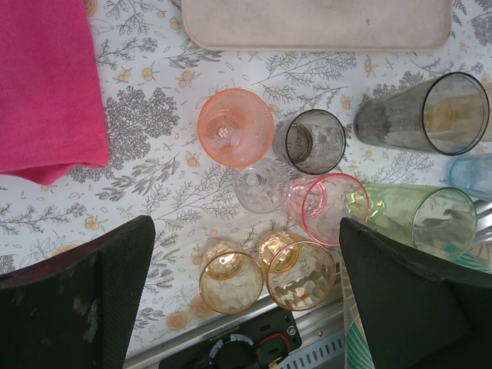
Q1. How far should the hand move laterally to line up with the pale beige tray located at [219, 24]?
[A] right by 34 mm
[B] left by 34 mm
A1. [B] left by 34 mm

Q2. From the tips of the fingers, how far forward along the approach axis is the magenta cloth located at [54, 131]?
[A] 310 mm
[B] 88 mm
[C] 165 mm
[D] 584 mm
A2. [C] 165 mm

Q3. Give the horizontal offset in the image from the fingertips to the magenta cloth located at [54, 131].
[A] left by 205 mm
[B] right by 205 mm
A3. [A] left by 205 mm

Q4. Measured only along the gripper's pointing direction, how far away from the fingertips is the pale beige tray located at [219, 24]?
[A] 538 mm
[B] 308 mm
A4. [B] 308 mm

